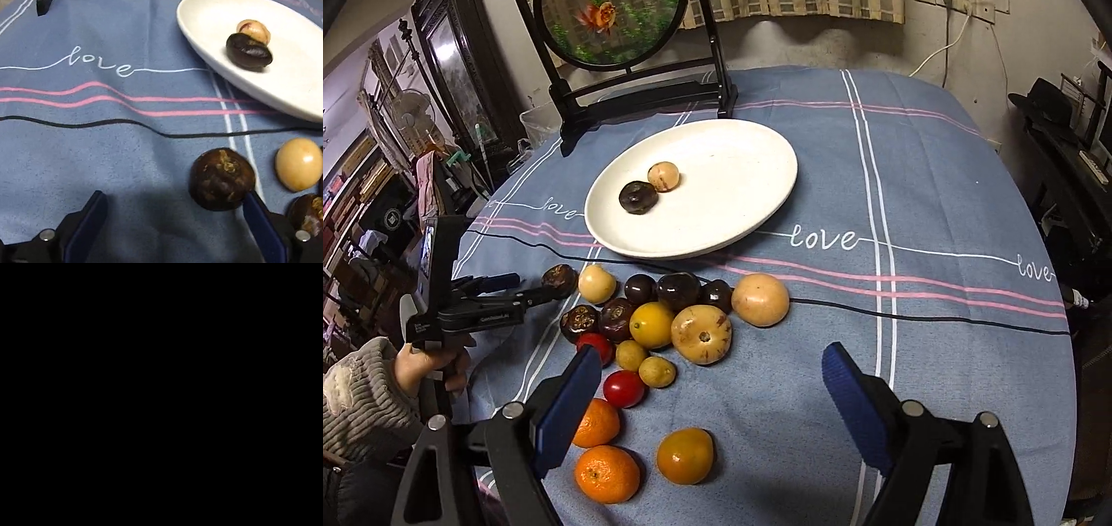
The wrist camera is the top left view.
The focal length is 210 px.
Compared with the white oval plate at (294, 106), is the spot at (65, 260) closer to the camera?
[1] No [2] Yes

[2]

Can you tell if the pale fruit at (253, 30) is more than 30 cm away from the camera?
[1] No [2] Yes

[1]

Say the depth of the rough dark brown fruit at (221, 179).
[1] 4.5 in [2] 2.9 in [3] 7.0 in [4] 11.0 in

[1]

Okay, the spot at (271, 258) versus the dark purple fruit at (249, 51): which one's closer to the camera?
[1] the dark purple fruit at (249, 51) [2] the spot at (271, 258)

[2]

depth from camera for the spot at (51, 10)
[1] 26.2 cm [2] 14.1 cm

[1]

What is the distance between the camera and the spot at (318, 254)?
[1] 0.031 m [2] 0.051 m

[2]

